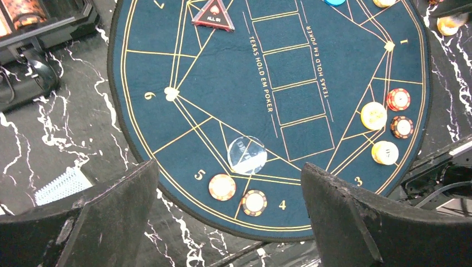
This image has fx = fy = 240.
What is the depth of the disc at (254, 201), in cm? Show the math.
Actual size: about 4.2 cm
Edges: (246, 214), (261, 192)
Apparent size = sqrt((261 - 246)^2 + (214 - 192)^2) = 27 px
Distance = focal length * actual size / apparent size = 240 * 4.2 / 27 = 37.3 cm
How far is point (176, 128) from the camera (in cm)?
37.8
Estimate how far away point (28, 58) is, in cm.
31.8
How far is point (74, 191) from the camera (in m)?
0.352
